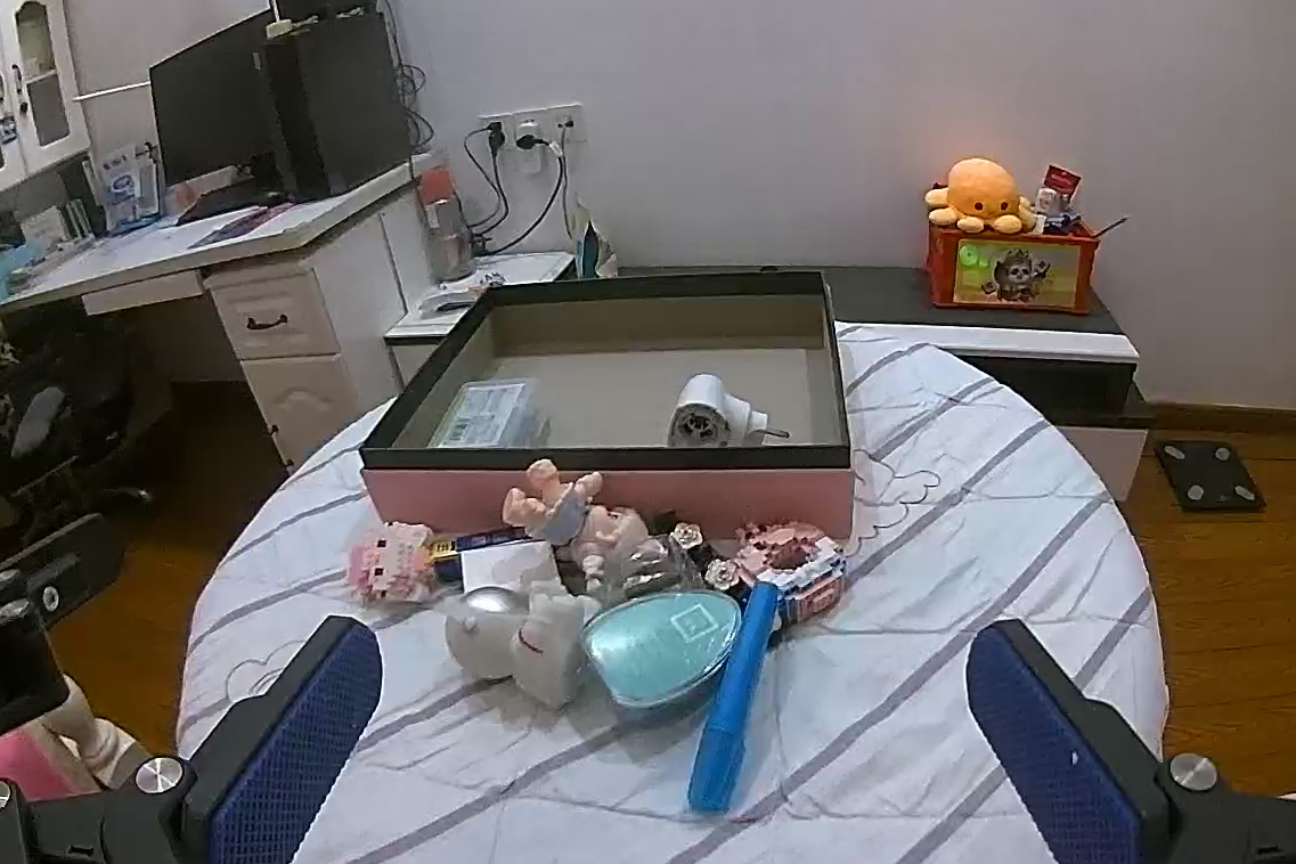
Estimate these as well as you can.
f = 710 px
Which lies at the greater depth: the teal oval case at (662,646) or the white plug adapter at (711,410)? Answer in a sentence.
Between the teal oval case at (662,646) and the white plug adapter at (711,410), the greater distance from the camera belongs to the white plug adapter.
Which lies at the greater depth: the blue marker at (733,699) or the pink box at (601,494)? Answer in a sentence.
Between the blue marker at (733,699) and the pink box at (601,494), the greater distance from the camera belongs to the pink box.
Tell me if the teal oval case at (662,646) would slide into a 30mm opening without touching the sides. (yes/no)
no
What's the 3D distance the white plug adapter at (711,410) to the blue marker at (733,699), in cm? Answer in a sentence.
A string stretched from the white plug adapter at (711,410) to the blue marker at (733,699) would measure 17.1cm.
